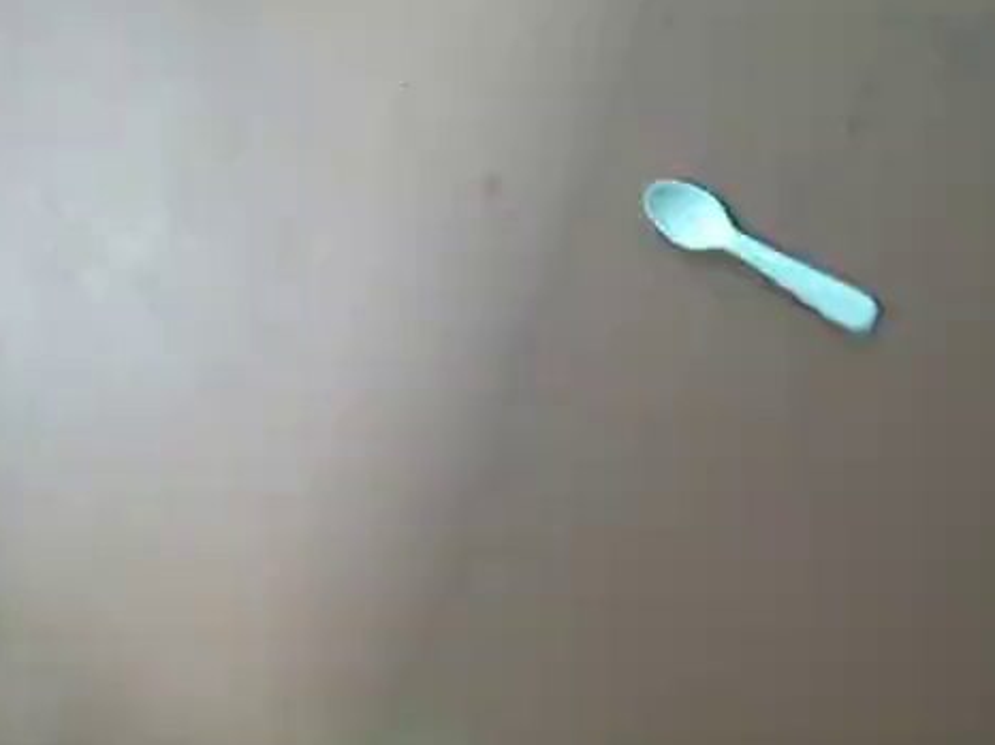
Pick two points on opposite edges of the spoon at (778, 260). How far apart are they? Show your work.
Actual size ≈ 16.0 cm
Endpoints: (646, 195), (879, 311)
Size in pixels = √((879 - 646)² + (311 - 195)²) = 260 px
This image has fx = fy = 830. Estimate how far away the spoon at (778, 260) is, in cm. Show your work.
Depth = focal length · actual size / size in pixels = 830 · 16.0 / 260 = 51.1 cm
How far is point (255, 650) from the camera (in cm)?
61.9
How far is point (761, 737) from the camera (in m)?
0.612
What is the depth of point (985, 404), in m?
0.521
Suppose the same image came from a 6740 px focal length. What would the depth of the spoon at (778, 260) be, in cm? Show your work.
Depth = focal length · actual size / size in pixels = 6740 · 16.0 / 260 = 414.8 cm
